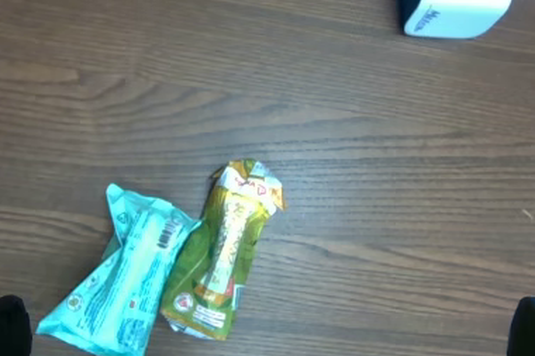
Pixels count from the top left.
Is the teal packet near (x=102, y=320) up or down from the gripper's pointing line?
In the gripper's own frame, the vertical direction toward the teal packet near (x=102, y=320) is down.
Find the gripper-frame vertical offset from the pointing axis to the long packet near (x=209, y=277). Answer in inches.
The gripper's vertical error to the long packet near (x=209, y=277), expressed in its own frame, is 6.3 inches down.
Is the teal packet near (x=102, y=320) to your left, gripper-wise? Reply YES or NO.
YES
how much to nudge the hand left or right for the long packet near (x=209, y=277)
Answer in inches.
The left/right displacement of the long packet near (x=209, y=277) relative to the tool tip is 1.6 inches to the left.
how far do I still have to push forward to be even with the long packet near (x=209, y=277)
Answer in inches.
In the pointing direction, the distance still to close between the jaws and the long packet near (x=209, y=277) is 8.0 inches.
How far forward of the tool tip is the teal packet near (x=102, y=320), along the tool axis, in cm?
Along the tool axis, the teal packet near (x=102, y=320) sits beyond the tool tip by 17.8 centimetres.
